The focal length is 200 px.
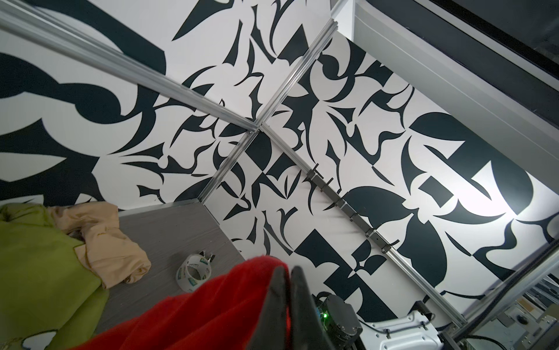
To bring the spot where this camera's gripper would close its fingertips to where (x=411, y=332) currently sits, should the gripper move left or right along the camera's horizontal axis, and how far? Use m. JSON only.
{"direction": "right", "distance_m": 0.246}

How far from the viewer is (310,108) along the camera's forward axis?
84.0 centimetres

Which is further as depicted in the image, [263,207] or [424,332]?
[263,207]

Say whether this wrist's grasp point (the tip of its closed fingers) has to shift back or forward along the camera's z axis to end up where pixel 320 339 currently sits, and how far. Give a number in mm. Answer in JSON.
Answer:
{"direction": "back", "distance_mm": 38}

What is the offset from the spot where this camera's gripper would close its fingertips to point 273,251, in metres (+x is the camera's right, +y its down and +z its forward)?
(-0.059, 0.300, 0.775)

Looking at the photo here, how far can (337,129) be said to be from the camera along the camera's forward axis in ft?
2.642

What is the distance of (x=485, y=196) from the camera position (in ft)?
2.179

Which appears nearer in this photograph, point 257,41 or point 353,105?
point 257,41

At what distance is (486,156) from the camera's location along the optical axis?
0.667m

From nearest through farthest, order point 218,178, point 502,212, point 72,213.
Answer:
point 72,213 < point 502,212 < point 218,178

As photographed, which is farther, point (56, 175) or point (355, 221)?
point (355, 221)

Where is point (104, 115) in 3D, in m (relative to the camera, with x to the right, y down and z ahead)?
(-0.393, -0.103, 0.420)

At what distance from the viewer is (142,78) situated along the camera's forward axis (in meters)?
0.391

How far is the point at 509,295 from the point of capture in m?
0.605

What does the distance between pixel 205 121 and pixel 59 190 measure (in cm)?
38.0

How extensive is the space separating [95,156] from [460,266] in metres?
1.135

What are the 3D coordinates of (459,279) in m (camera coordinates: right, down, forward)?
(0.600, 0.368, 0.678)

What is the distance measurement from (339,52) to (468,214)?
74.0 centimetres

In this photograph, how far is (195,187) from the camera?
87.9 cm

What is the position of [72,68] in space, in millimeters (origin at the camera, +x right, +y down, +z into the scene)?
(-369, -158, 335)

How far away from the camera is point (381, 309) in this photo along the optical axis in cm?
74.0

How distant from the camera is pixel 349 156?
0.789 metres

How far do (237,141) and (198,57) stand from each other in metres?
0.436

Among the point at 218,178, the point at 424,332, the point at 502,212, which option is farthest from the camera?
the point at 218,178

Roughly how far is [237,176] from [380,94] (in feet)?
2.275

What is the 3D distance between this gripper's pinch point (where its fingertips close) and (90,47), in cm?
43.5

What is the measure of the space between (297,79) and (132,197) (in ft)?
2.432
